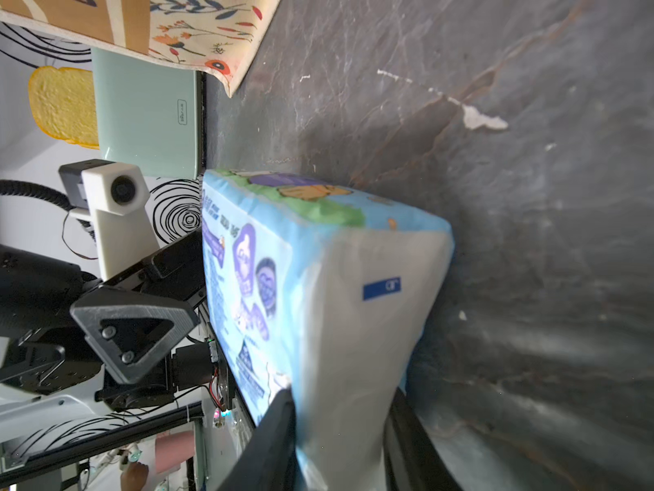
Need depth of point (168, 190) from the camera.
about 70.6 centimetres
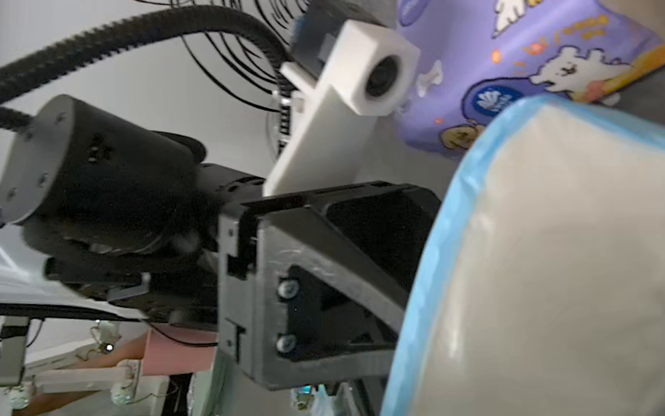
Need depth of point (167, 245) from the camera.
about 27.0 centimetres
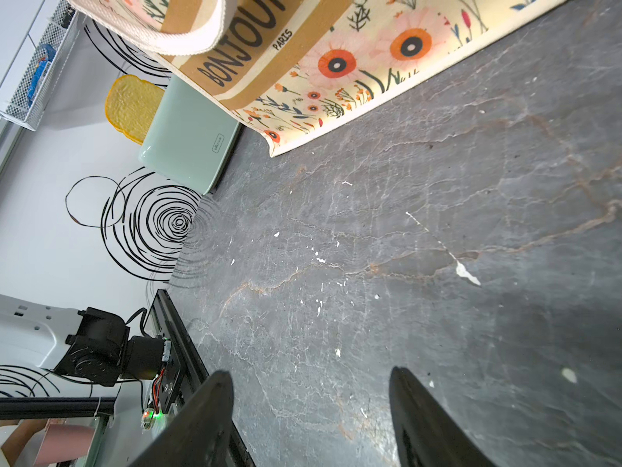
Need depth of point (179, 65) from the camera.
about 27.2 centimetres
